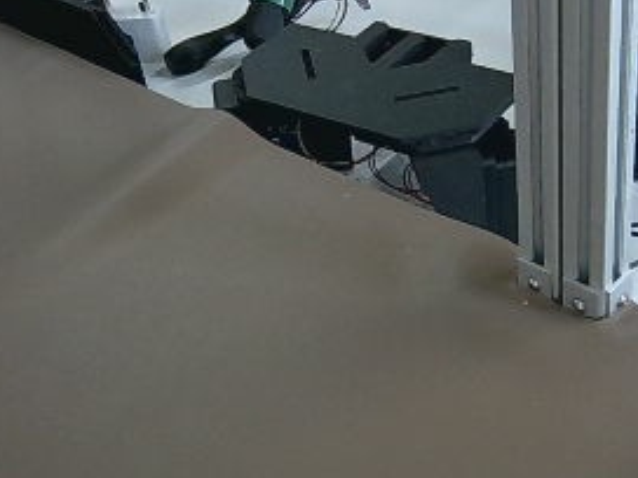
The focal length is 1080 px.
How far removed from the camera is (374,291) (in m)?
0.716

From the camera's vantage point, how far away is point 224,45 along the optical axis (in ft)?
3.951

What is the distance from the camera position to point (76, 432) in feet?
2.148

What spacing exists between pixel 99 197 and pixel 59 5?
0.288 metres

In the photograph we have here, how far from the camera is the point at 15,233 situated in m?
0.826

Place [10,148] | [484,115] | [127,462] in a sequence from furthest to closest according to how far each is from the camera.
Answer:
1. [10,148]
2. [484,115]
3. [127,462]

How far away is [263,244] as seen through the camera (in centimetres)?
77.2

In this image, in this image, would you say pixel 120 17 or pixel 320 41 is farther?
pixel 120 17

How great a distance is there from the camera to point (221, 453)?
62.6 centimetres

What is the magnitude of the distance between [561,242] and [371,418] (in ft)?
0.509

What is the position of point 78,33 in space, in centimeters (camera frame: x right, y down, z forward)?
(-22.9, -19.6, 104.6)

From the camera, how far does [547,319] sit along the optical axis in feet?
2.196

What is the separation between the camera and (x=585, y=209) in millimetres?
620

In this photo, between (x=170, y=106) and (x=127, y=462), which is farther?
(x=170, y=106)

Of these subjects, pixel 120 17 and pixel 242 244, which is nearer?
pixel 242 244

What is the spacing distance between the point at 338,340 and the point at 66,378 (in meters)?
0.174

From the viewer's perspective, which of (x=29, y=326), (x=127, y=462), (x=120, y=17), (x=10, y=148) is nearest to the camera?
(x=127, y=462)

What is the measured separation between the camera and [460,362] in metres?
0.652

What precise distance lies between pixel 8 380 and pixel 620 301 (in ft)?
1.275

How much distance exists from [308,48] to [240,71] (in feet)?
0.212

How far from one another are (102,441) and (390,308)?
0.197m

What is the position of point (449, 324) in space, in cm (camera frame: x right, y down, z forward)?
(8.2, 5.4, 67.9)

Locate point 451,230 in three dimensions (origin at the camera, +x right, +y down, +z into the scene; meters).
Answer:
(0.092, -0.006, 0.752)
